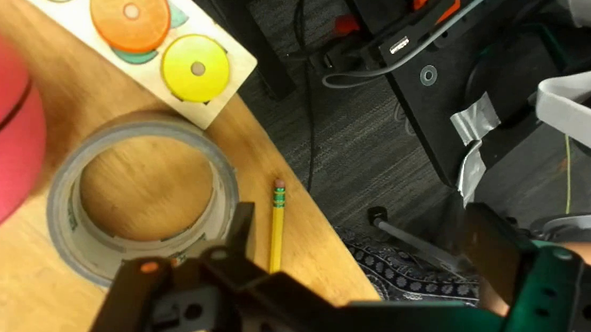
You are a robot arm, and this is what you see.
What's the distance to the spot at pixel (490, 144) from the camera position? around 42.2 centimetres
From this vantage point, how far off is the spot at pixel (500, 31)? around 39.3 centimetres
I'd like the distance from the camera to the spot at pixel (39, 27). around 20.3 centimetres
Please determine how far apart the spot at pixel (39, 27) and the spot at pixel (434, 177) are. around 144.8 centimetres
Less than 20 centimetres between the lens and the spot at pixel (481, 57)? no
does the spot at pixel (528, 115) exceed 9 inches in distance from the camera yes
